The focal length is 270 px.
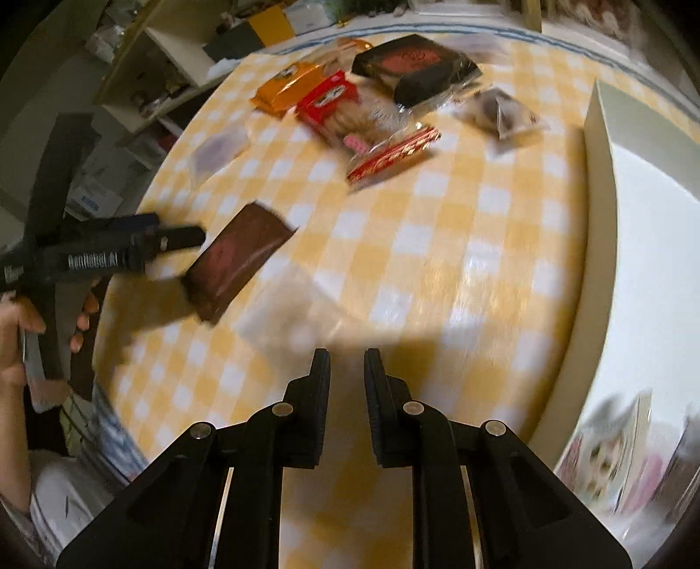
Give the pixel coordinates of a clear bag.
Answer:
(499, 111)

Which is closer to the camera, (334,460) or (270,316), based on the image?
(334,460)

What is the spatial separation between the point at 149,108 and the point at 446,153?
3.455 ft

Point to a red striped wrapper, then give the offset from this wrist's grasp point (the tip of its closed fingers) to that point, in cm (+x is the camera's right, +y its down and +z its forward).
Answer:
[391, 153], offset (2.6, -11.2, 1.1)

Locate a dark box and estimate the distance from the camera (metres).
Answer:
(416, 65), 0.145 metres

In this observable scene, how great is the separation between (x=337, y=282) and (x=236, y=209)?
11.2cm

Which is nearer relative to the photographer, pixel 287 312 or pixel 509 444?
pixel 509 444

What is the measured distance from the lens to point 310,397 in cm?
8.3

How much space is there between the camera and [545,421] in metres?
0.08

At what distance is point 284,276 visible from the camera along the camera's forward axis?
16.2cm

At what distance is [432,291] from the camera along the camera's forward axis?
0.425 feet

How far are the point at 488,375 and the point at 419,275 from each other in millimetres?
61

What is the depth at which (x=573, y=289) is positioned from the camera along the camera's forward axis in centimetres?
10.0

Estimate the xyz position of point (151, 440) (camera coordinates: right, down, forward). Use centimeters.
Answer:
(-16.8, 13.4, 16.1)

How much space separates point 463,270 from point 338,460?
4.63 inches

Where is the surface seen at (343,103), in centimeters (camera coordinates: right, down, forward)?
(0.0, -12.5, 15.6)

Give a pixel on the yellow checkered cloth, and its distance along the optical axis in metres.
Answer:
[437,262], 0.132 metres

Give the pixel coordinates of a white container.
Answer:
(600, 145)

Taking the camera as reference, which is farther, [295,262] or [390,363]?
[295,262]

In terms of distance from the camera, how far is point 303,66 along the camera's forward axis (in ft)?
0.64

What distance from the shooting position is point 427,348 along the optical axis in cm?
12.3

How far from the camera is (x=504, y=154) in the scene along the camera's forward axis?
0.13m
